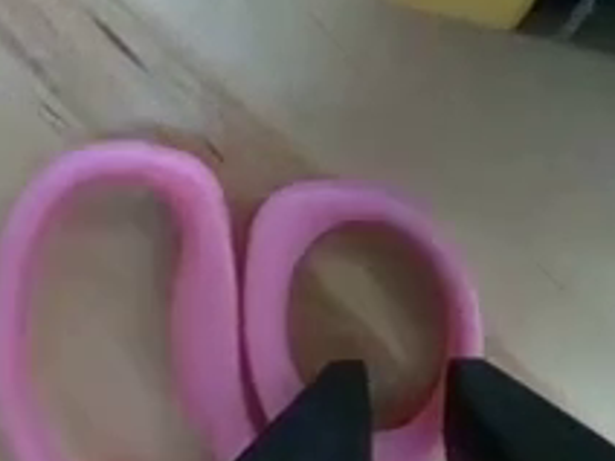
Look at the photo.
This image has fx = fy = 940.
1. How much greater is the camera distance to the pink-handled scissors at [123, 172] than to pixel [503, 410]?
That's about 2.1 cm.
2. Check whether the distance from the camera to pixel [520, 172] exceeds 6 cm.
Yes.
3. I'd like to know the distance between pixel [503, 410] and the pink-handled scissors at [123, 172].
Approximately 5.1 cm.
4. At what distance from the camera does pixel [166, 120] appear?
The camera is 11.1 cm from pixel [166, 120].
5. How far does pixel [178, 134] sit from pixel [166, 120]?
Approximately 0.2 cm.
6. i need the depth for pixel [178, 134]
About 11.1 cm.
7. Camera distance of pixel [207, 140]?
The camera is 11.1 cm from pixel [207, 140].
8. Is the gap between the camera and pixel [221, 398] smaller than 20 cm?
Yes.
